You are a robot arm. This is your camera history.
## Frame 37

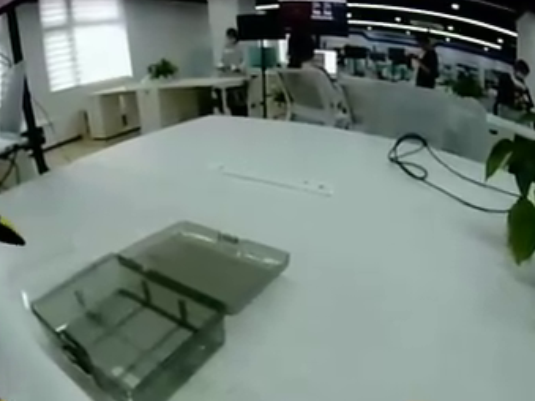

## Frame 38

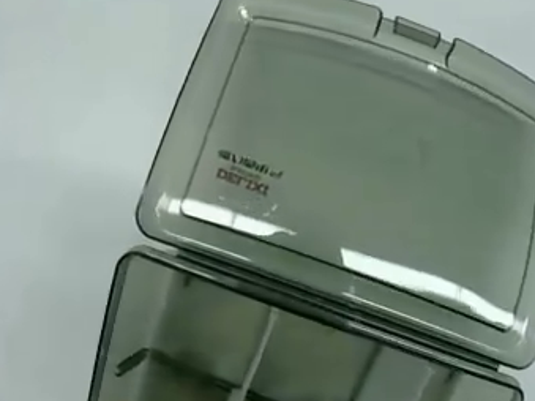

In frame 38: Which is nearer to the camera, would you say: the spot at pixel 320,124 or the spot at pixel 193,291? spot at pixel 320,124
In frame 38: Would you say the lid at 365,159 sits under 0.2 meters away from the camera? yep
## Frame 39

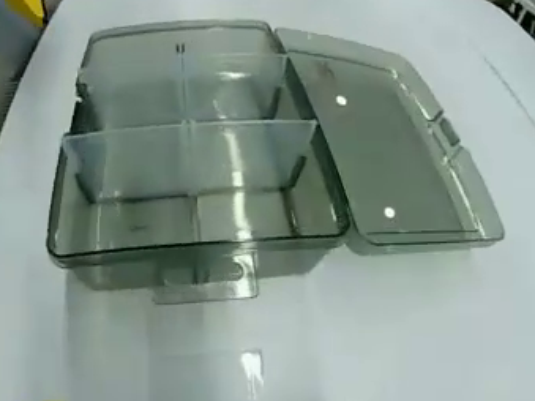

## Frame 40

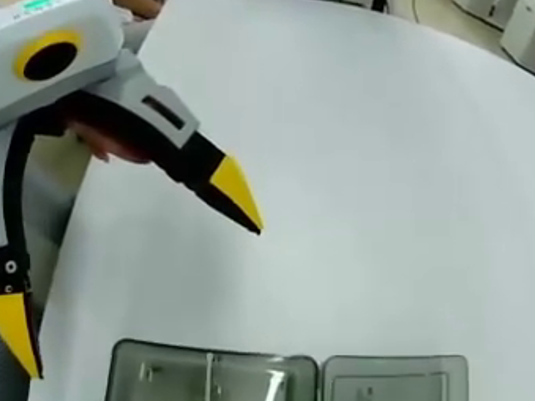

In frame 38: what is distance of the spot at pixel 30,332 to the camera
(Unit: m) 0.156
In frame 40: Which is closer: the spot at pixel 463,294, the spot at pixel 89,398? spot at pixel 89,398
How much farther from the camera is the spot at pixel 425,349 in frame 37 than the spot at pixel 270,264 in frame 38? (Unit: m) 0.169
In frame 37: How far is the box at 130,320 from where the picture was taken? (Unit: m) 0.307
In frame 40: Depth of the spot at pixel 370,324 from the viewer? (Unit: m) 0.228
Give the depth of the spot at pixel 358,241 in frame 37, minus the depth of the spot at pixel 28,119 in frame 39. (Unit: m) 0.269
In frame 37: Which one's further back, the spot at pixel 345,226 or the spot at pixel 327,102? spot at pixel 327,102
